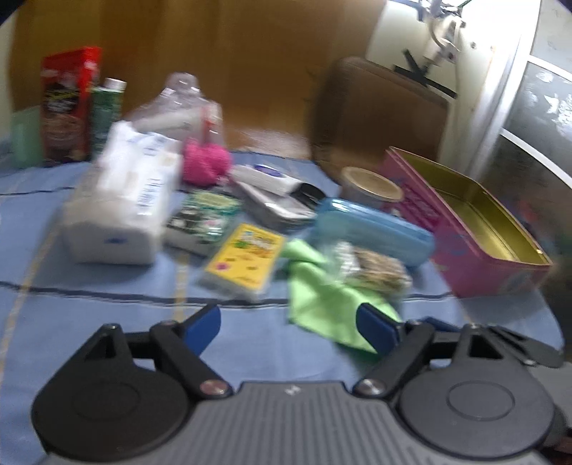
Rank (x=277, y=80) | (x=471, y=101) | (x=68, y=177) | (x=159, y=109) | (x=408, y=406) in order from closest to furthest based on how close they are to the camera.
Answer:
(x=408, y=406), (x=68, y=177), (x=159, y=109), (x=277, y=80), (x=471, y=101)

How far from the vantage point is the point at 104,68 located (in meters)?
0.310

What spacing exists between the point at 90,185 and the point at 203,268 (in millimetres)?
123

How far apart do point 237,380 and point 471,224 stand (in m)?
0.559

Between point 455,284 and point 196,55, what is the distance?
540 millimetres

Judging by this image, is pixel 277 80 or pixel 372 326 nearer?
pixel 372 326

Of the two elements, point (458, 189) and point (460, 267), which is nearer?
point (460, 267)

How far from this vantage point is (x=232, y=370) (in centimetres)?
16.1

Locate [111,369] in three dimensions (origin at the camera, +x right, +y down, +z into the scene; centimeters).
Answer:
(-5.2, 3.6, 5.7)

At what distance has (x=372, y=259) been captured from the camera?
0.240 meters

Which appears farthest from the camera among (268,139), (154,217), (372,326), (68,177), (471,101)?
(471,101)

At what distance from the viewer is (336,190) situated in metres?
0.420

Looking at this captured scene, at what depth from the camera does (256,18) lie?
1.112 feet

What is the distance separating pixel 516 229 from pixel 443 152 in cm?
33.9

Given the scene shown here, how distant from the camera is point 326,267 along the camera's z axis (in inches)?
8.96

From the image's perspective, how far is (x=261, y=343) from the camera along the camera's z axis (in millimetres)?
182

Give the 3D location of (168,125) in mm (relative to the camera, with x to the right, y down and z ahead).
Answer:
(-191, -183, 349)

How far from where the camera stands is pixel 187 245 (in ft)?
0.734

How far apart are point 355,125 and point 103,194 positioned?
1.583 ft

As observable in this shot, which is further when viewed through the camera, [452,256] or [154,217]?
[452,256]

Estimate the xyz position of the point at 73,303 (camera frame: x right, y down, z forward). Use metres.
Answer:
(-0.173, 0.047, 0.152)

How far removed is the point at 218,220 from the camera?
0.789 feet

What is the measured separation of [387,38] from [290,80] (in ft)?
0.784
